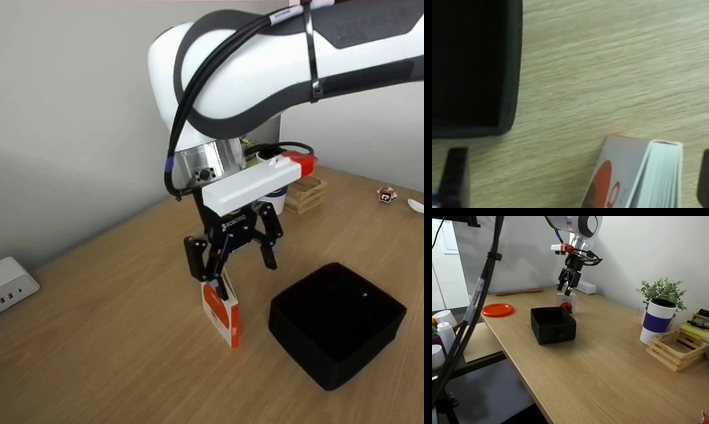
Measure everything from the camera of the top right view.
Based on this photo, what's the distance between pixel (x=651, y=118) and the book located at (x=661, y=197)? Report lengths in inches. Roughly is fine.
4 inches
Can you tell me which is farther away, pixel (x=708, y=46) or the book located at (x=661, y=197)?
Pixel (x=708, y=46)
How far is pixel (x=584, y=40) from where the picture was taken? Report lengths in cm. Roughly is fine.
28 centimetres
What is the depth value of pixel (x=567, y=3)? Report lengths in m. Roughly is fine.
0.28 metres
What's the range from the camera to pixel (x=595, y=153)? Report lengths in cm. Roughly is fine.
28 centimetres
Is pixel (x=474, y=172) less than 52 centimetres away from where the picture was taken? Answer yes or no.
Yes
